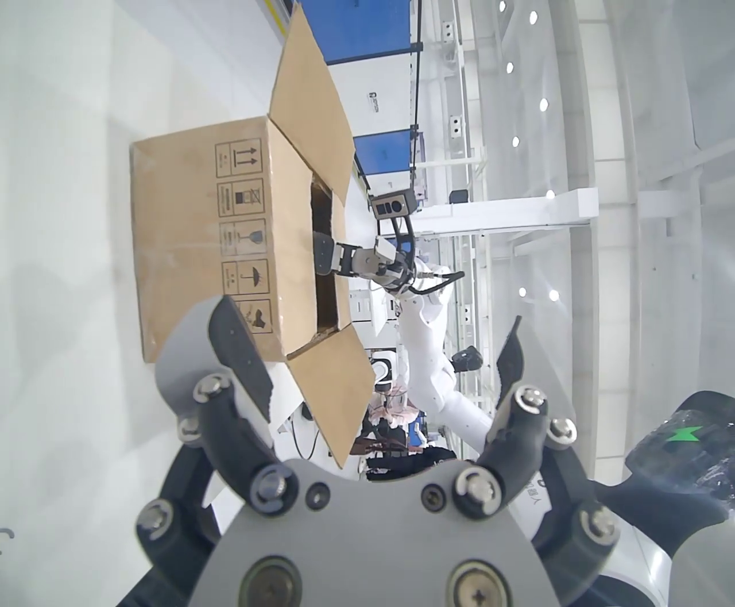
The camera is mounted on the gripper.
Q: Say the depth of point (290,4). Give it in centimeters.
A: 190.7 centimeters
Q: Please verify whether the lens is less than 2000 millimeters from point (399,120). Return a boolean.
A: False
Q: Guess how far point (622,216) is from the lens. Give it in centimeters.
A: 386.5 centimeters
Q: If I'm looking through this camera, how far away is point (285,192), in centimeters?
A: 28.2 centimeters
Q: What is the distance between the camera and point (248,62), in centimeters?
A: 160.8 centimeters
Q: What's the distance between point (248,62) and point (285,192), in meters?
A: 2.030 meters
